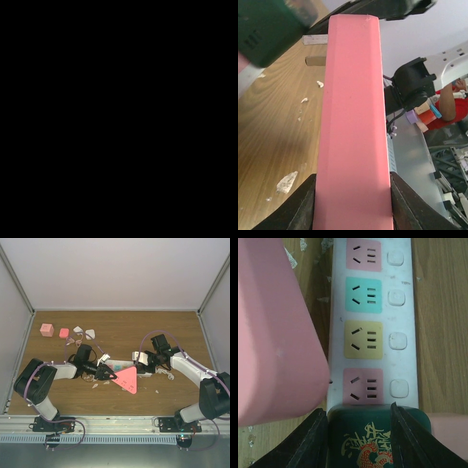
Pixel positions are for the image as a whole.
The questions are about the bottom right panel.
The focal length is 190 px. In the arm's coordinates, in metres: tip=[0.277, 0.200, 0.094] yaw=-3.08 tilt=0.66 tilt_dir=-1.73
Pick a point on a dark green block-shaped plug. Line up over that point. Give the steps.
Dark green block-shaped plug: pixel (360, 429)
Going straight down, the gripper lands at: (359, 418)
Gap right in the image ≈ 0.001 m
Gap up in the image ≈ -0.005 m
Image right, in the arm's axes = (cos(yaw), sin(yaw)) = (cos(-3.08), sin(-3.08)) = (-0.998, -0.062)
Image up, in the arm's axes = (-sin(yaw), cos(yaw)) = (0.062, -0.998)
Move = gap right · image right + gap up · image up = 0.001 · (-0.998, -0.062) + (-0.005) · (0.062, -0.998) = (-0.001, 0.005) m
New position = tip + move = (0.277, 0.200) + (-0.001, 0.005) = (0.276, 0.205) m
Distance to move = √((-0.001)² + 0.005²) = 0.005 m
Lined up before moving (within 0.02 m)? 0.005 < 0.02, so yes
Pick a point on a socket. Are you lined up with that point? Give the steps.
Socket: pixel (369, 346)
Going straight down, the gripper lands at: (359, 418)
Gap right in the image ≈ 0.019 m
Gap up in the image ≈ 0.051 m
Image right, in the arm's axes = (cos(yaw), sin(yaw)) = (cos(-3.08), sin(-3.08)) = (-0.998, -0.062)
Image up, in the arm's axes = (-sin(yaw), cos(yaw)) = (0.062, -0.998)
Move = gap right · image right + gap up · image up = 0.019 · (-0.998, -0.062) + 0.051 · (0.062, -0.998) = (-0.016, -0.052) m
New position = tip + move = (0.277, 0.200) + (-0.016, -0.052) = (0.261, 0.148) m
Distance to move = √((-0.016)² + (-0.052)²) = 0.054 m
Lined up (within 0.02 m)? 0.054 ≥ 0.02, so no
